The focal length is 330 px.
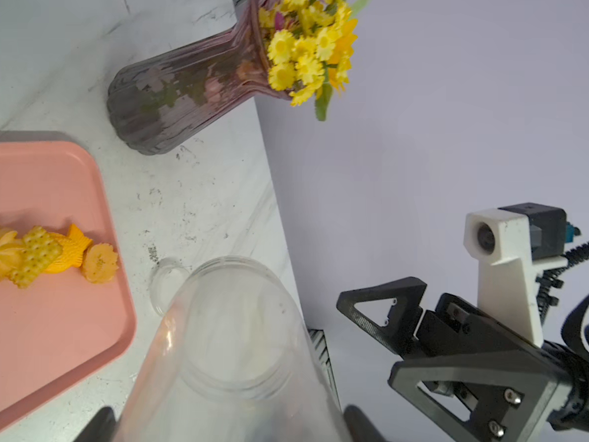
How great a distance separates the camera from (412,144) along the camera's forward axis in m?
0.651

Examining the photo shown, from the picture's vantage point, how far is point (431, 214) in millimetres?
668

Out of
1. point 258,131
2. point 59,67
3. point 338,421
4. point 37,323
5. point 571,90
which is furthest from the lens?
point 258,131

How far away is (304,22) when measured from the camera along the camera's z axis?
0.273 meters

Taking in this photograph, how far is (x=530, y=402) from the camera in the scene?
0.696 feet

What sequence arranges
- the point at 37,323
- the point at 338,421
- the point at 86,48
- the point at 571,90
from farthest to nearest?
the point at 571,90 > the point at 86,48 > the point at 37,323 > the point at 338,421

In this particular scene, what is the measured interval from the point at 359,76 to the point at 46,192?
55.2 cm

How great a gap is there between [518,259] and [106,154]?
39.3 centimetres

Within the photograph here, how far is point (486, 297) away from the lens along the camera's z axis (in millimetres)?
287

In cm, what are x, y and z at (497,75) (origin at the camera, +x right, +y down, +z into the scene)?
(29.7, -20.4, 58.3)

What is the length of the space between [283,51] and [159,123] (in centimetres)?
17.1

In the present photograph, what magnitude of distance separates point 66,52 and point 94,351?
0.304 m

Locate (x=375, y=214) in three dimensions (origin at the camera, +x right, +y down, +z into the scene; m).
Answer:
(0.153, -0.009, 0.708)

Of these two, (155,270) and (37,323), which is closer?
(37,323)

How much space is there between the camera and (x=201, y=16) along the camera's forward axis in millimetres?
557

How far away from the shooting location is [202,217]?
49.7 cm

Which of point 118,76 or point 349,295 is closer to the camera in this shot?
point 349,295

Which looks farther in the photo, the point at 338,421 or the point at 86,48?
the point at 86,48

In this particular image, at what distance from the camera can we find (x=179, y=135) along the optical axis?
0.372m

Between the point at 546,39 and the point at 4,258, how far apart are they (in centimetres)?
71.0

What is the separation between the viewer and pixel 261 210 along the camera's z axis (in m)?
0.655

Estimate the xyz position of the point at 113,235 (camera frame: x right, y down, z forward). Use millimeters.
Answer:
(-202, 15, 341)

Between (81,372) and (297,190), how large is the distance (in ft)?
1.815
